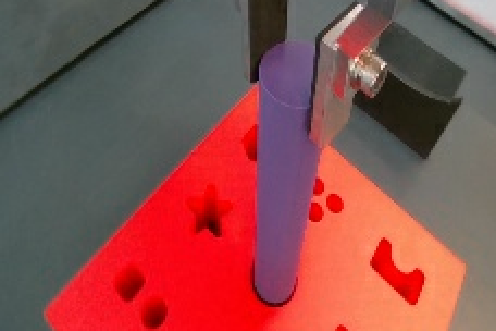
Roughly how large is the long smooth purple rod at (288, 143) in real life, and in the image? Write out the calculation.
Actual span ≈ 14.8 cm
Edge pixels: (285, 301), (290, 42)
Span in the image = sqrt((290 - 285)^2 + (301 - 42)^2) = 259 px
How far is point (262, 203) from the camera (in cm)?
18.7
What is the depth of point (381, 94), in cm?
39.2
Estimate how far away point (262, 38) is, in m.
0.145
